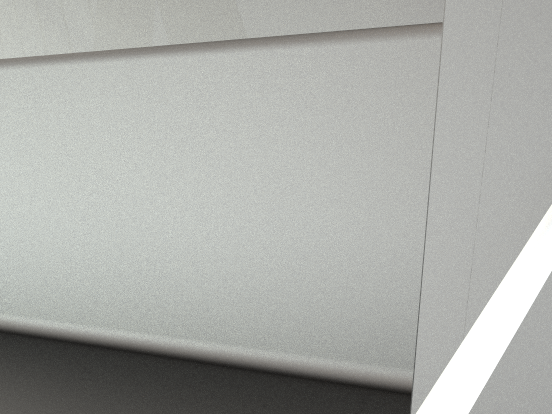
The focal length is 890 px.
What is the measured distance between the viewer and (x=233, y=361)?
43cm

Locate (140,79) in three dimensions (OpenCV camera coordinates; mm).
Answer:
(-73, -68, 496)

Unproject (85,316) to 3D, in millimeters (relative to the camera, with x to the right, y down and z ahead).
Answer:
(-106, 62, 502)

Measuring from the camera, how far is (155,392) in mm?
324

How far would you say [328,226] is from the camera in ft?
1.37

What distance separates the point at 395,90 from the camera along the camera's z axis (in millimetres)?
405

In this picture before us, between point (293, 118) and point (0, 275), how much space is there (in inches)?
8.8

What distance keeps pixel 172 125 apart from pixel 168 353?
0.39 ft

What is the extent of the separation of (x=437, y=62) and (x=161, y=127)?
0.53ft

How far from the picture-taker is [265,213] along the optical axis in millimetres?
439

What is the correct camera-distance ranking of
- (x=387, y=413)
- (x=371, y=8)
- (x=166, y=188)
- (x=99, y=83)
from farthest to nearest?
1. (x=371, y=8)
2. (x=99, y=83)
3. (x=166, y=188)
4. (x=387, y=413)

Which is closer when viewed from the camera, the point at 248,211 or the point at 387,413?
the point at 387,413

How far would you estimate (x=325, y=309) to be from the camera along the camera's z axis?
413mm

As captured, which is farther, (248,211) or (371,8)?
(371,8)

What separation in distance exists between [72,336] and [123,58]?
16 cm

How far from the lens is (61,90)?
20.9 inches

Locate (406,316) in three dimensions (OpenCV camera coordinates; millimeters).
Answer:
(58, 49, 389)

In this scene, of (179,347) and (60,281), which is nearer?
(179,347)

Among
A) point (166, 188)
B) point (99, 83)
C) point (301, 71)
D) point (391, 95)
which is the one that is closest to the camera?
point (391, 95)

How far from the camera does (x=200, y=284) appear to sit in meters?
0.46

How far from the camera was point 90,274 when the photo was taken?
503mm

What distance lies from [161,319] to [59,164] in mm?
119

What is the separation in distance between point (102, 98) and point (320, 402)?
0.25 metres
